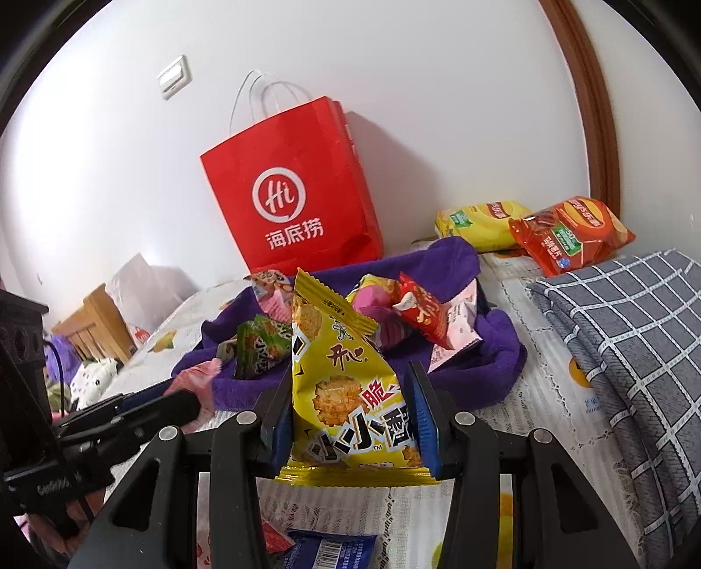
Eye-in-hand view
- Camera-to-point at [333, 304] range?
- 0.097 meters
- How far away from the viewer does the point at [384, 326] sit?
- 0.218 meters
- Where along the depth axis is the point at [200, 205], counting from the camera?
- 0.506 meters
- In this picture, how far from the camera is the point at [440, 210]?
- 0.454 meters
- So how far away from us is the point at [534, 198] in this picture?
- 0.408 meters
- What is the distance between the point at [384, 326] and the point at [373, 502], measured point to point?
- 0.135 meters
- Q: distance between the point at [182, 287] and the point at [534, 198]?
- 0.864 meters
